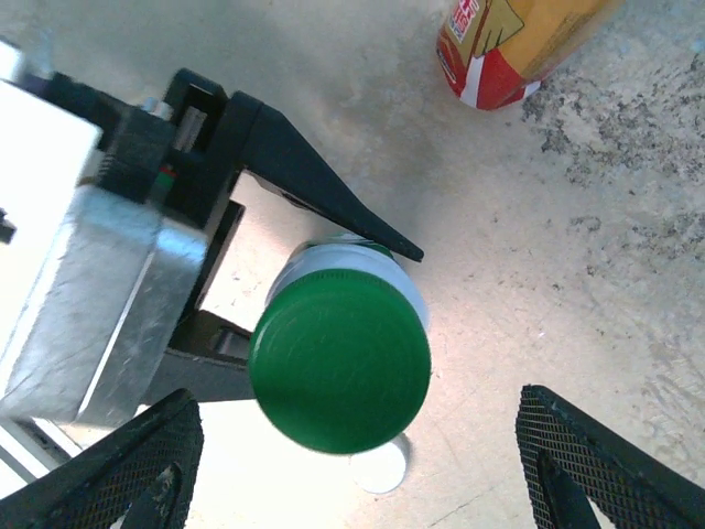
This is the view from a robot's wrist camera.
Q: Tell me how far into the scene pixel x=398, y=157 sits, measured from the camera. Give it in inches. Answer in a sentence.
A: The distance from the camera to pixel x=398, y=157 is 11.5 inches.
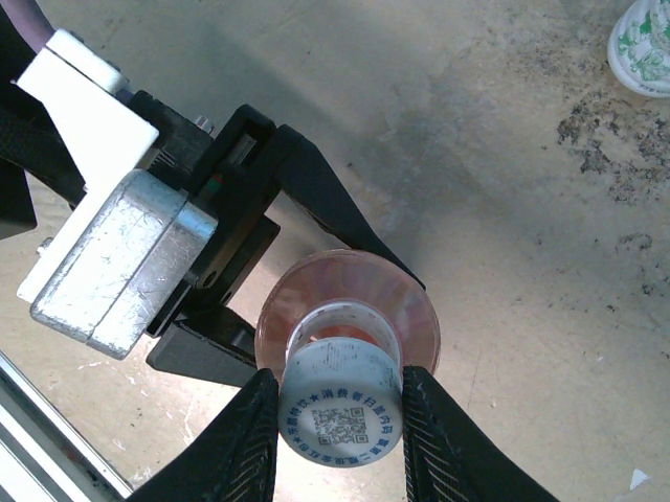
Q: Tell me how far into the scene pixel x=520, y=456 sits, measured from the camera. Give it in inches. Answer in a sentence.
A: The distance from the camera to pixel x=520, y=456 is 10.4 inches.
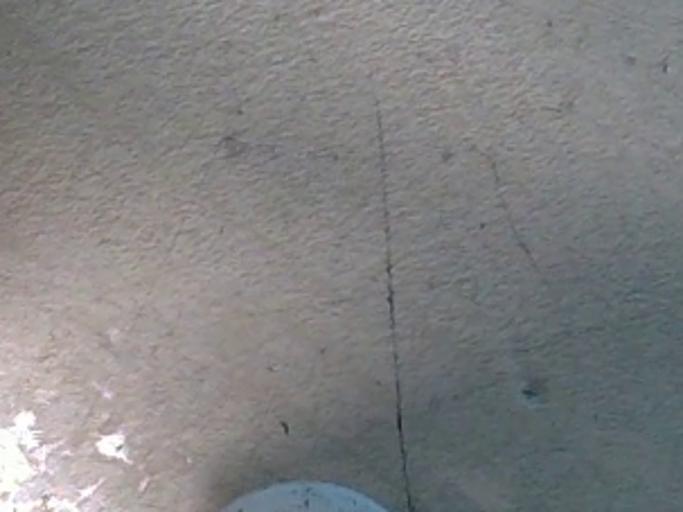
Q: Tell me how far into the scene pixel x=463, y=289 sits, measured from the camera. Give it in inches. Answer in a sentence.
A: The distance from the camera to pixel x=463, y=289 is 4.0 inches.
